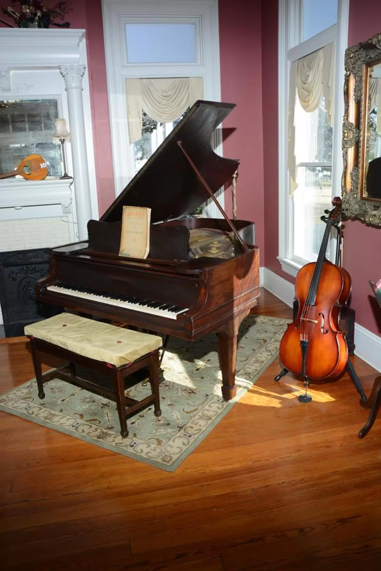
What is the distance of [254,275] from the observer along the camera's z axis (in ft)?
10.6

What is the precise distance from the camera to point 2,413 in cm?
317

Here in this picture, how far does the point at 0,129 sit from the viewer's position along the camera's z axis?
4.82 metres

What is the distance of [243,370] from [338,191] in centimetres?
162

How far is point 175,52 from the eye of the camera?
5.15m

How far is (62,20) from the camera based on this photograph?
15.6 ft

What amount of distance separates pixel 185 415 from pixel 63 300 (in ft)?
3.67

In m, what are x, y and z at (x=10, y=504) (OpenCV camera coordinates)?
(-0.86, 1.05, 2.32)

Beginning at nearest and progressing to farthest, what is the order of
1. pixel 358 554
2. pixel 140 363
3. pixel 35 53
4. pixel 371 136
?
pixel 358 554, pixel 140 363, pixel 371 136, pixel 35 53

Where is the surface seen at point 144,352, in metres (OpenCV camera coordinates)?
(-0.26, 0.38, 2.76)

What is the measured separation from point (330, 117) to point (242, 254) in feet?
5.38

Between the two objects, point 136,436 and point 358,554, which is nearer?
point 358,554

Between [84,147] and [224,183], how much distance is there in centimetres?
165

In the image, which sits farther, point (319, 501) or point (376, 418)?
point (376, 418)

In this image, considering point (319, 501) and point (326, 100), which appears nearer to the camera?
point (319, 501)

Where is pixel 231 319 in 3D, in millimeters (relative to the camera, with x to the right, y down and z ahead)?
(252, 212, 2994)

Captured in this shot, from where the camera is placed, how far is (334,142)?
3842mm

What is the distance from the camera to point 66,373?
135 inches

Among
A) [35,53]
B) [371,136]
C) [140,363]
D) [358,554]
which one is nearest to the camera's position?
[358,554]

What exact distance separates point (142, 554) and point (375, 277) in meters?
2.46

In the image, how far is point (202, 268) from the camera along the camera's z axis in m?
2.72

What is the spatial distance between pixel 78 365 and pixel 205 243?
1.39m

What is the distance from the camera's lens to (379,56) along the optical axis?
3162 mm
